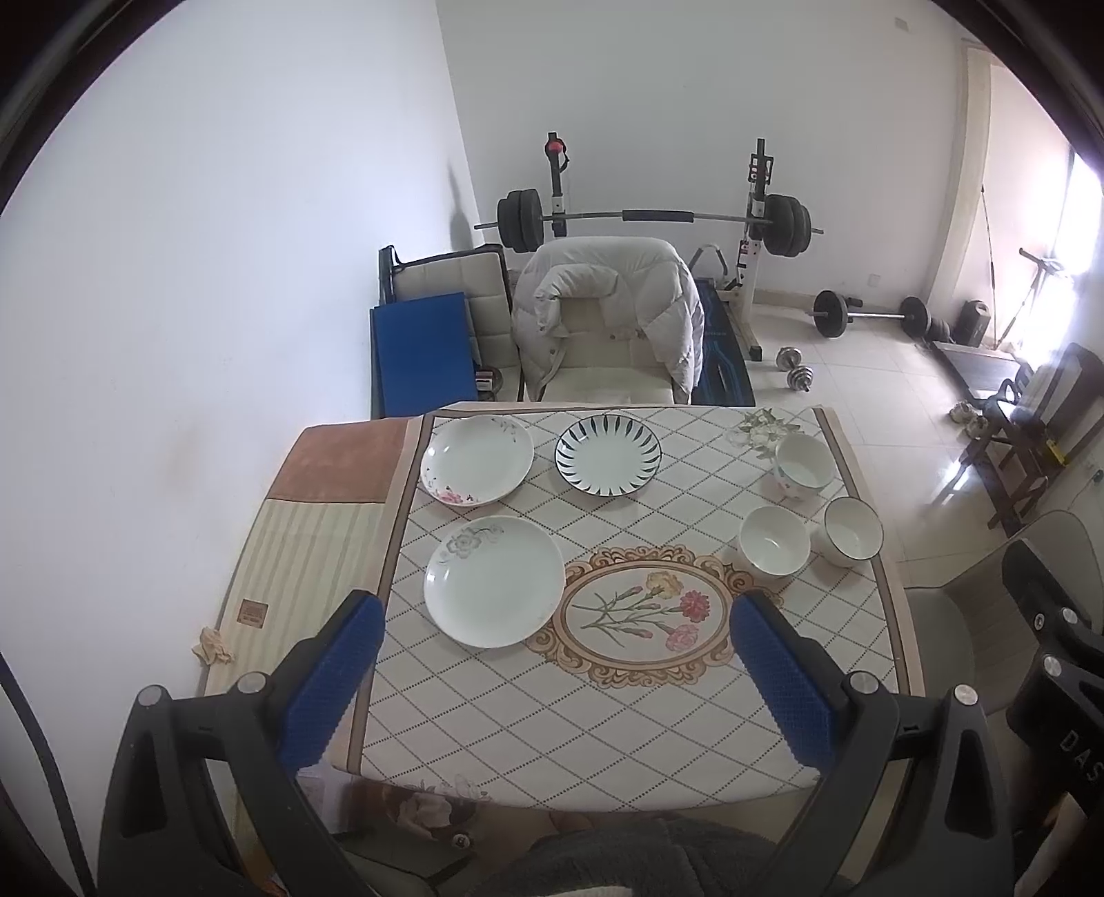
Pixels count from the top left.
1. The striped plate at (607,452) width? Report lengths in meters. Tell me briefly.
0.186 m or so.
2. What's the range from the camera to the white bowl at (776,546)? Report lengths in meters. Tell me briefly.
About 0.584 m from the camera.
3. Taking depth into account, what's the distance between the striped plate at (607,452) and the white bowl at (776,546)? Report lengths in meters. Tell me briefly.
About 0.329 m apart.
